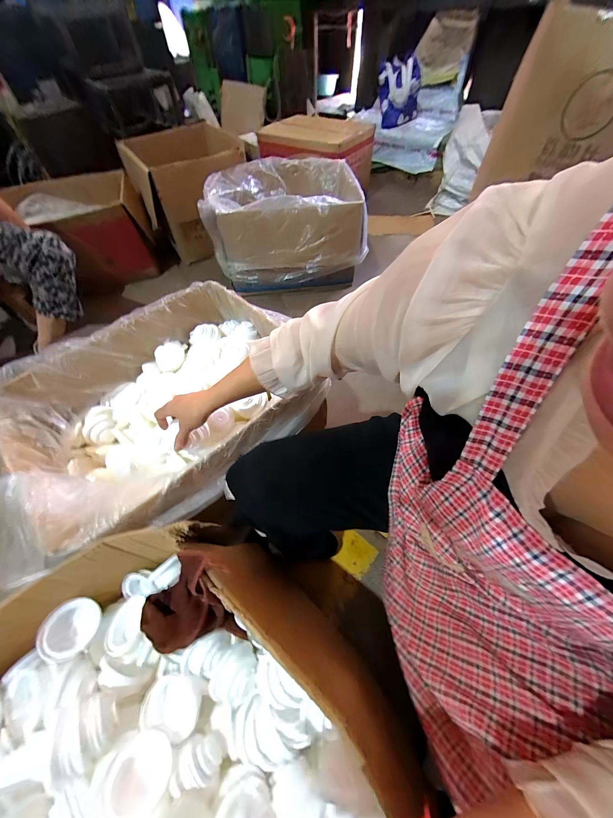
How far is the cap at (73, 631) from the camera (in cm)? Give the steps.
Edge pixels: (91, 599), (46, 662)
Physical span ≈ 12.0 cm
Span in the image = √((91 - 46)² + (662 - 599)²) = 77 px
Focal length ≈ 280 px
Distance from the camera = focal length × physical span / span in the image = 280 × 12.0 / 77 = 43.6 cm
